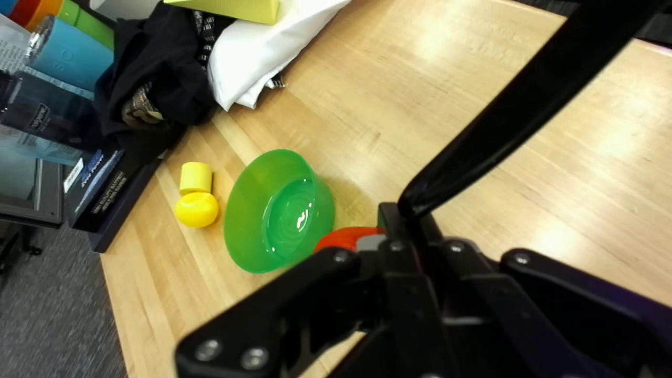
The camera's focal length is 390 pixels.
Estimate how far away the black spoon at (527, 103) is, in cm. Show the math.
Real span ~ 1.4 cm
Edges: (508, 84), (547, 122)
Apparent span = sqrt((547 - 508)**2 + (122 - 84)**2) = 54 px
Distance = focal length * real span / apparent span = 390 * 1.4 / 54 = 10.1 cm
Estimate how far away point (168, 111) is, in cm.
52.3
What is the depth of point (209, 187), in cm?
49.2
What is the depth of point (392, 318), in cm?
8.6
